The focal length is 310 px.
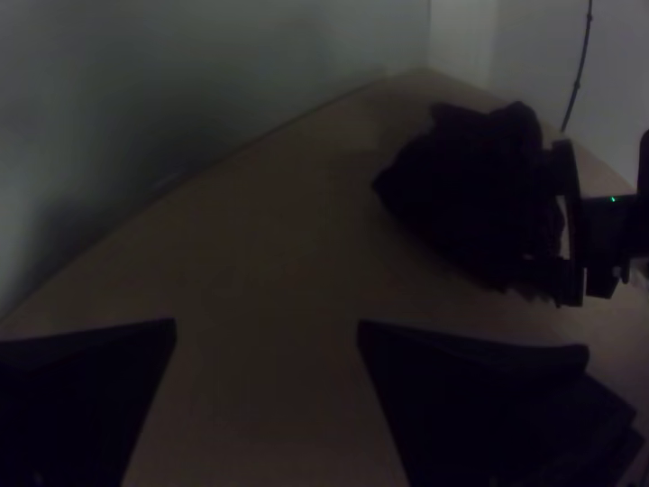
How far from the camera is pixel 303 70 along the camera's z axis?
23.01 inches

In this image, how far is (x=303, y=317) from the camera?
0.905 ft

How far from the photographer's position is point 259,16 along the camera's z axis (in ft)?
1.429

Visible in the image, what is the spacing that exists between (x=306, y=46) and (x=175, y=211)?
444 millimetres

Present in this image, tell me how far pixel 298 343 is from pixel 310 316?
0.028m

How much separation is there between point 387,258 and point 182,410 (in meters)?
0.242

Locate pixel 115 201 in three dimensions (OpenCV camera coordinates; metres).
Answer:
(-0.342, -0.073, 0.429)

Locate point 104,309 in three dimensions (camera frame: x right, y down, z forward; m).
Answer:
(-0.236, 0.073, 0.270)

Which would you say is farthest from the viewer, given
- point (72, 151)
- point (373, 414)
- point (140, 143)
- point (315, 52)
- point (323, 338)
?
point (315, 52)

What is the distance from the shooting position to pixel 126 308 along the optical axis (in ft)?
0.895

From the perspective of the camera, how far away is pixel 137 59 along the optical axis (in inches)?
13.10

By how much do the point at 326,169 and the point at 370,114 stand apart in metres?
0.171

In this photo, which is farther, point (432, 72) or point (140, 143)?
point (432, 72)

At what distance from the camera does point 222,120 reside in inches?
20.10

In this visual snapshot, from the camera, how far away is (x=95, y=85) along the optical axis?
1.002 ft

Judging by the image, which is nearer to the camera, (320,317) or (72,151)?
(320,317)

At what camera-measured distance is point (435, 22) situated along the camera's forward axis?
84.5 cm

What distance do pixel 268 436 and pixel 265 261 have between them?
0.561 feet

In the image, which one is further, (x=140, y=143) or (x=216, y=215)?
(x=140, y=143)

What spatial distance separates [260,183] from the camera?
0.388 meters

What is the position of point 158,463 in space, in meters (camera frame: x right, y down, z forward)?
(-0.128, 0.184, 0.182)

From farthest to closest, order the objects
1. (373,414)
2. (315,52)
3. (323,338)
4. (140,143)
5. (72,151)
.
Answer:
1. (315,52)
2. (140,143)
3. (72,151)
4. (323,338)
5. (373,414)

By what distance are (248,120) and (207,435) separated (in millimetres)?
533
